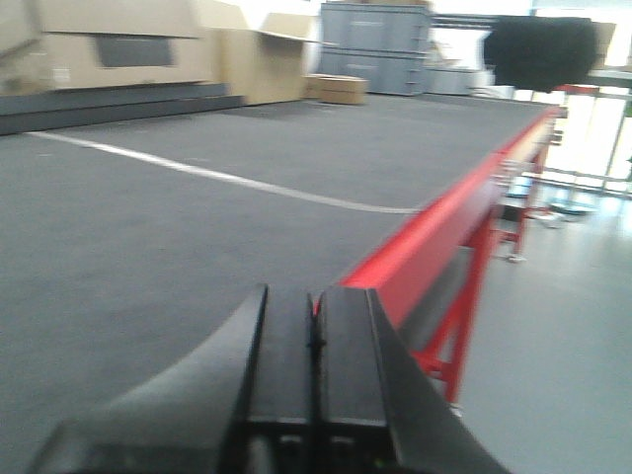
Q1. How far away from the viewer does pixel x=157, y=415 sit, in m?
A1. About 0.068 m from the camera.

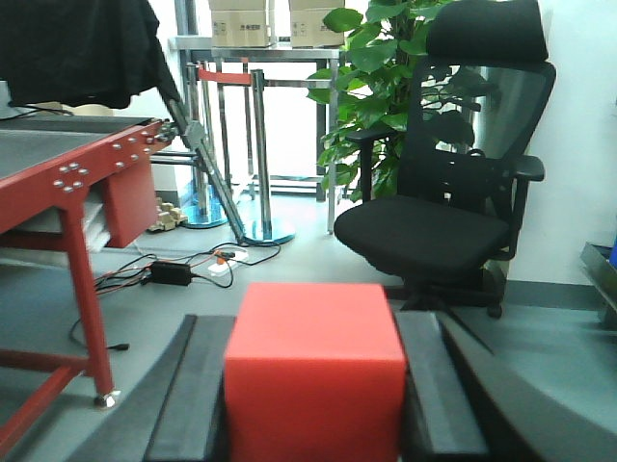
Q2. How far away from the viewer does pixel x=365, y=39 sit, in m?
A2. About 2.153 m from the camera.

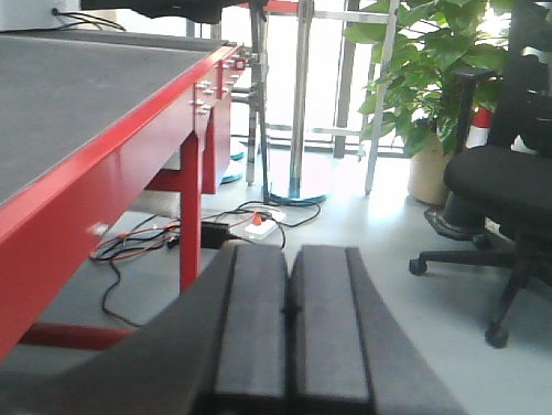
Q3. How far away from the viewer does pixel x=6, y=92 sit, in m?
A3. About 0.821 m from the camera.

